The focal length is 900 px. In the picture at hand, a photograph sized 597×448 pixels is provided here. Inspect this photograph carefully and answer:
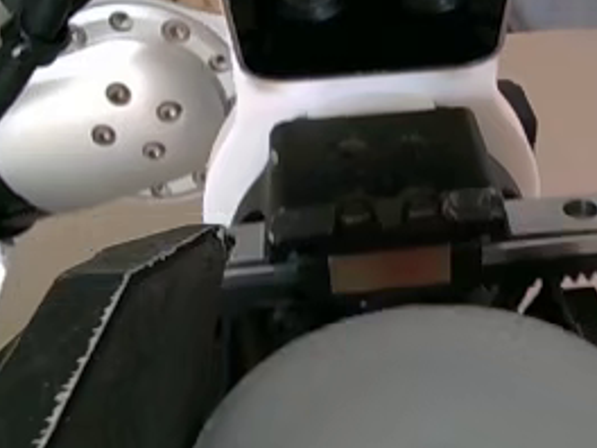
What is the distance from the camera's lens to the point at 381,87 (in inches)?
5.64

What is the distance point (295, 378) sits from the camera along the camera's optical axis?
95 mm

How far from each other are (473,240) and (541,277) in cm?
1.5

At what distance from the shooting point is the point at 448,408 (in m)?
0.086

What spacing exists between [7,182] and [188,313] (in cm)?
15.1

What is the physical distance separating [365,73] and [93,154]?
3.93 inches

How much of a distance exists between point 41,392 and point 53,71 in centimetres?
15.4

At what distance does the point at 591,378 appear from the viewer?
0.087 meters

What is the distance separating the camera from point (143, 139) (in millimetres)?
217

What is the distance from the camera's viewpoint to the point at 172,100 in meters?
0.212

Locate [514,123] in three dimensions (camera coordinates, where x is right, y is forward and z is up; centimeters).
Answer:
(3.9, 15.6, 1.8)

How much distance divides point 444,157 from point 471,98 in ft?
0.053

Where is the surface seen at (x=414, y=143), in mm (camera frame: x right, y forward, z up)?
(19, 140, 13)

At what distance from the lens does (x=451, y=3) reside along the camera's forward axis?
12.5cm

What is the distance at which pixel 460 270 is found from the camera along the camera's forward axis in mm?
135

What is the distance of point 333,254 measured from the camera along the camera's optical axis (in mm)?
130

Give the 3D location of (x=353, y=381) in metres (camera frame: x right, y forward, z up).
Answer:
(0.006, 0.093, -0.016)
